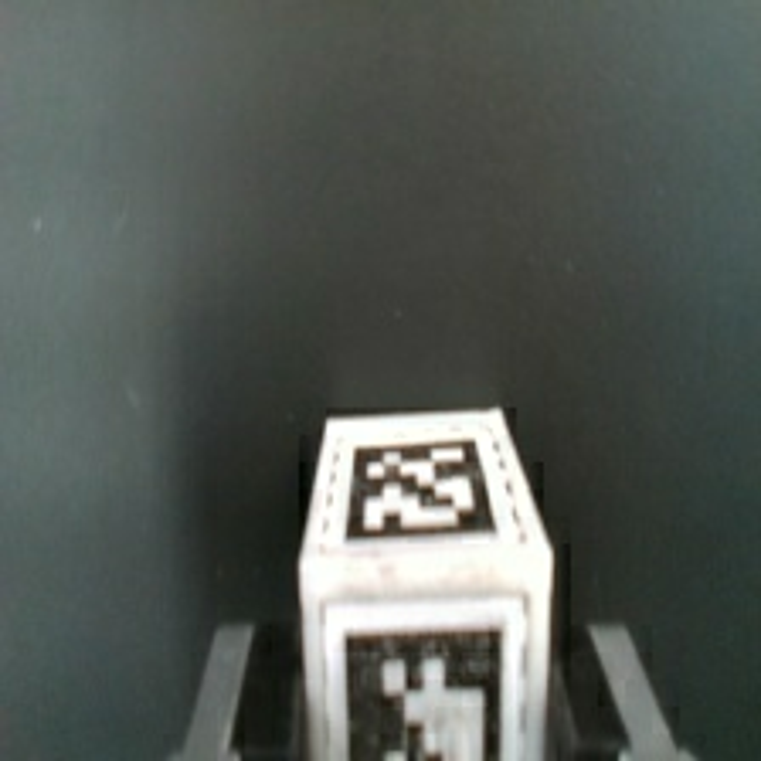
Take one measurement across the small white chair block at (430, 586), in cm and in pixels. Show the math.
Real size ~ 2.8 cm
Edges: (300, 586), (548, 586)
Size in the image = 548 - 300 = 248 px
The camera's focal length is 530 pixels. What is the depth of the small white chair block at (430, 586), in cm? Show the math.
Depth = focal length * real size / size in the image = 530 * 2.8 / 248 = 6.0 cm
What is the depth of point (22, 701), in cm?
10.5
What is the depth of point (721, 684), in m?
0.10
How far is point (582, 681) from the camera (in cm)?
6.8
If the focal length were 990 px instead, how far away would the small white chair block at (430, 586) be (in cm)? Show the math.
Depth = focal length * real size / size in the image = 990 * 2.8 / 248 = 11.2 cm
